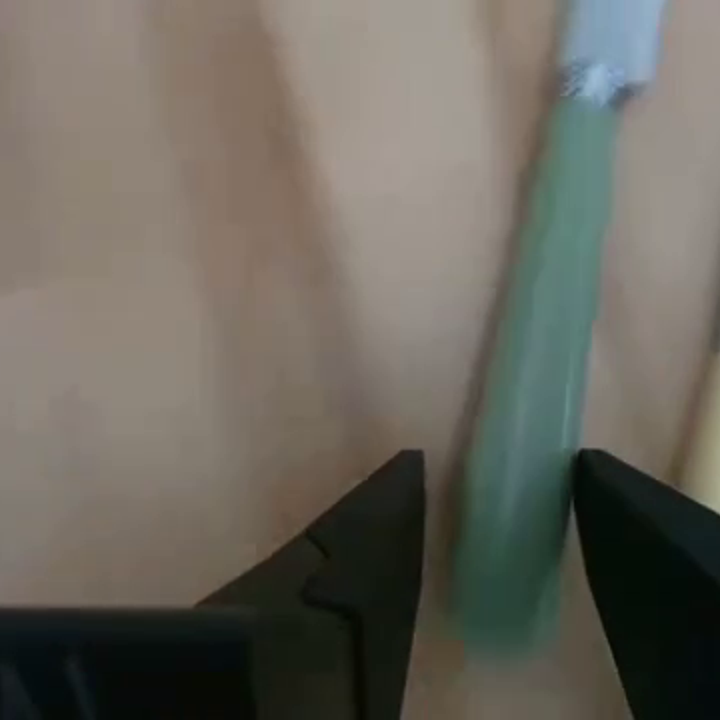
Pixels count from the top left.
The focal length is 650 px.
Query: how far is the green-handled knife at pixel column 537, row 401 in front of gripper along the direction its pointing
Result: 0.008 m
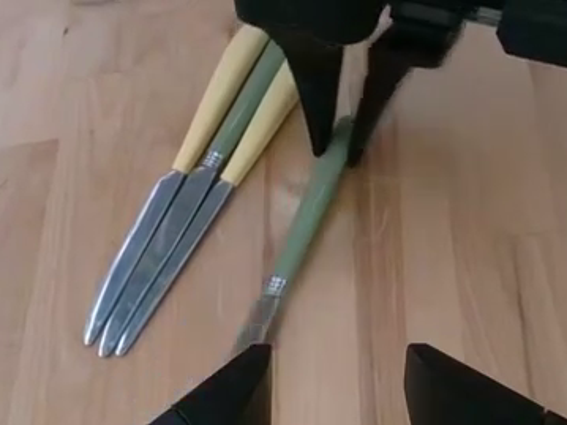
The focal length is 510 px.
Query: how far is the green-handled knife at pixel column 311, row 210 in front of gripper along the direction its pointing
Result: 0.166 m
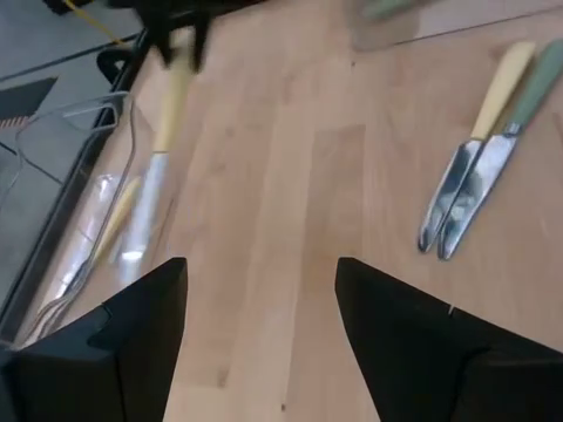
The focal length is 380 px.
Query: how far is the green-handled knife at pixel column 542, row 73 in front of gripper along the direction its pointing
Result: 0.236 m
